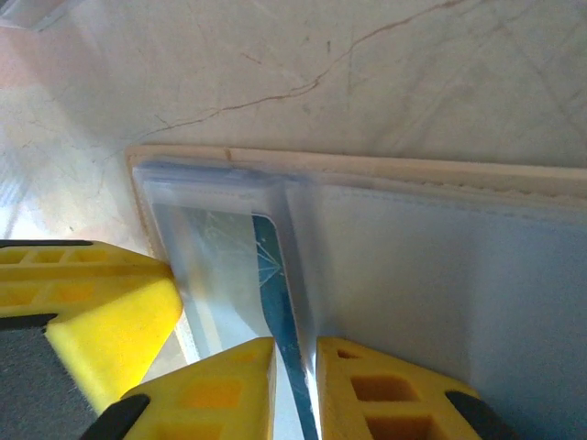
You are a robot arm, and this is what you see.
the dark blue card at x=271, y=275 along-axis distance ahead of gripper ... 1 cm
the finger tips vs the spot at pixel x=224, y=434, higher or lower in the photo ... higher
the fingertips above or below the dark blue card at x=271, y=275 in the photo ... below
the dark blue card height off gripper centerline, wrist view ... 2 cm up
